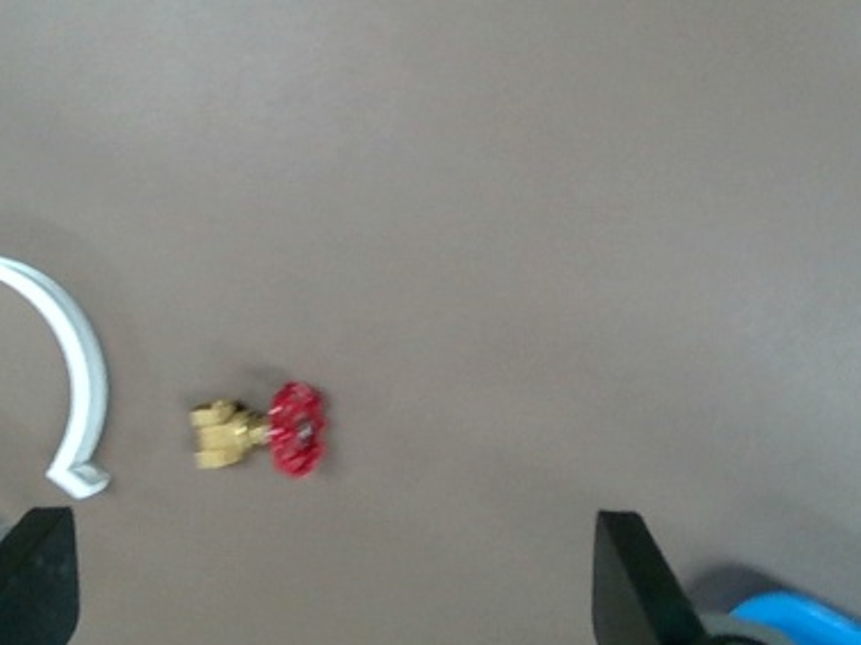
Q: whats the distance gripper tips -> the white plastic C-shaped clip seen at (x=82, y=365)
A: 377mm.
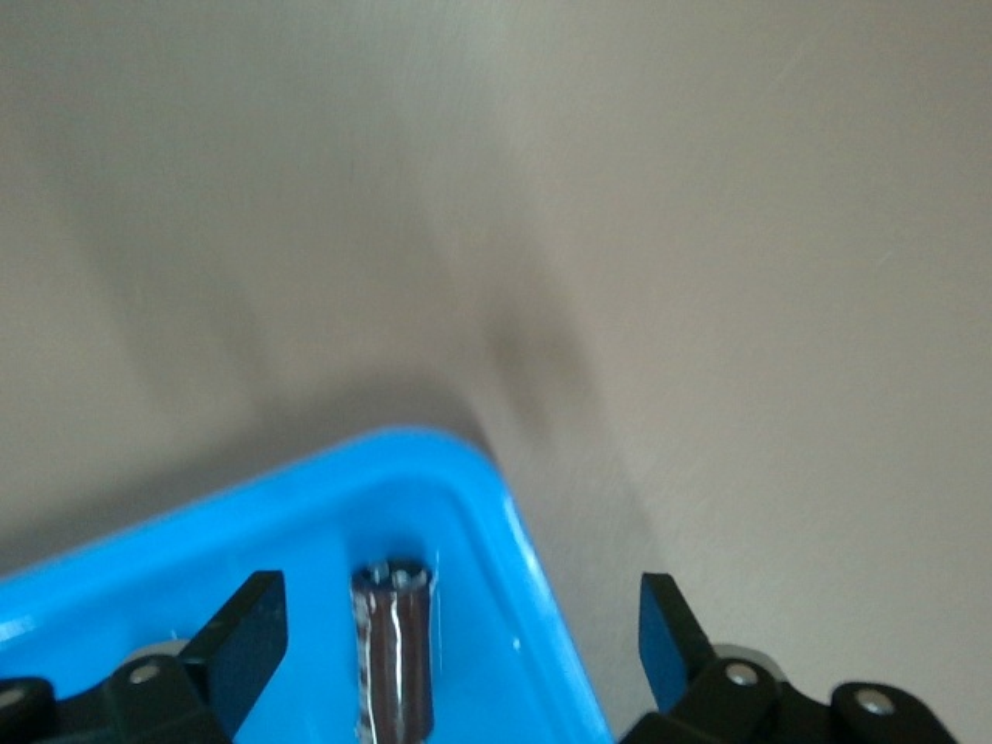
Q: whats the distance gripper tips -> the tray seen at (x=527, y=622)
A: 46mm.
